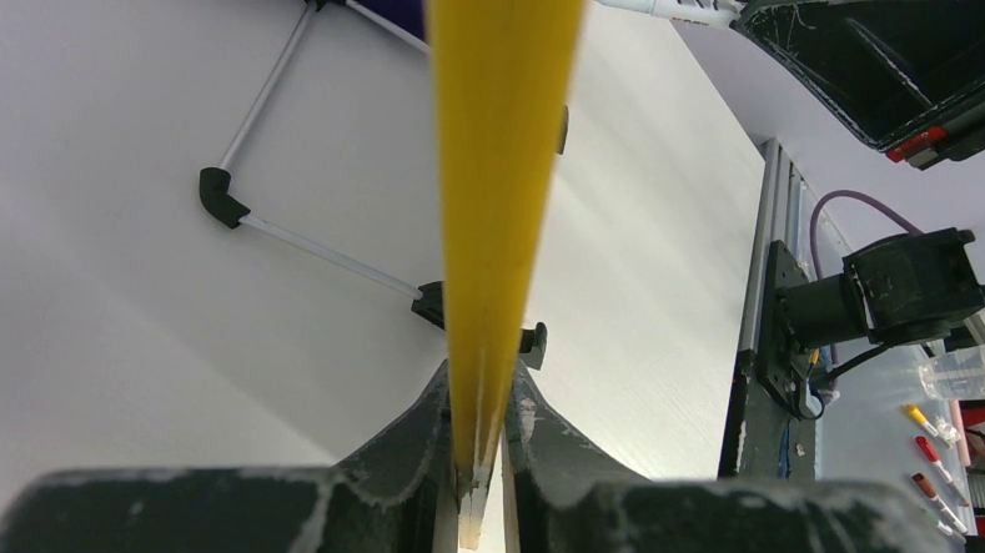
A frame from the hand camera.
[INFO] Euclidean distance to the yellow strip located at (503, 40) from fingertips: 5 in
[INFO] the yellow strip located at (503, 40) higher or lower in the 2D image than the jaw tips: higher
